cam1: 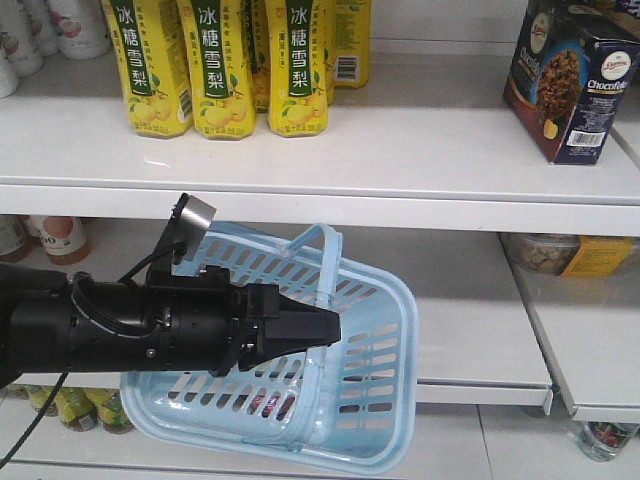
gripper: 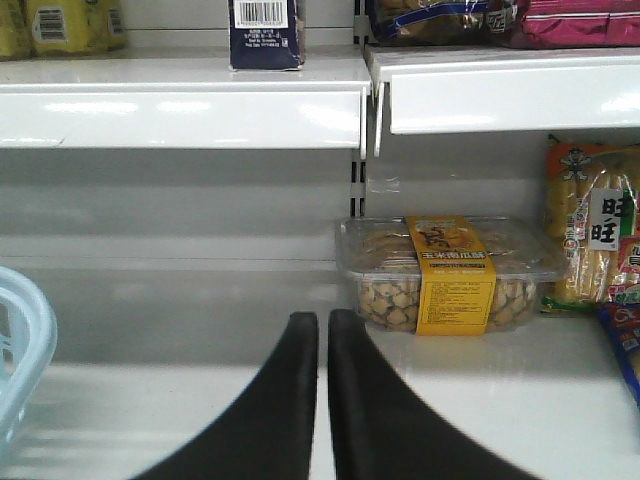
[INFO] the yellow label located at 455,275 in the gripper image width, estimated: 71 millimeters
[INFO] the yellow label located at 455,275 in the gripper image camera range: 493 millimeters
